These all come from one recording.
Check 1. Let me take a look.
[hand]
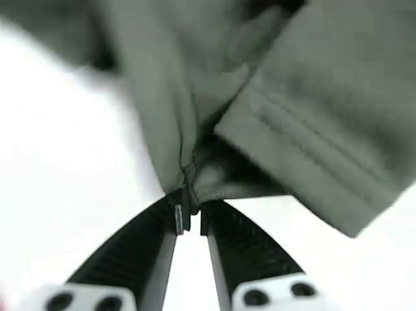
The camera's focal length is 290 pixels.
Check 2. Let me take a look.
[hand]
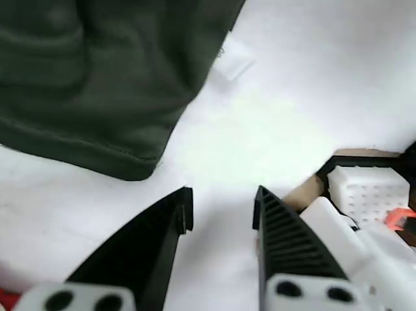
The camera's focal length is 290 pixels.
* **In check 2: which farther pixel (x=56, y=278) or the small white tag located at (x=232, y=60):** pixel (x=56, y=278)
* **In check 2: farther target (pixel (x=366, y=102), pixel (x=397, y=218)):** pixel (x=397, y=218)
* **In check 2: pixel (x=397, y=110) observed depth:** 0.188 m
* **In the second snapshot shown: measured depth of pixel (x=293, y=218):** 0.107 m
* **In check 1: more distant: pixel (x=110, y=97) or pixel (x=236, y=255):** pixel (x=110, y=97)
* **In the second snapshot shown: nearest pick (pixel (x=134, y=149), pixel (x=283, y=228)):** pixel (x=283, y=228)
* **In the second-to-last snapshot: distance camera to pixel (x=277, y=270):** 0.083 m
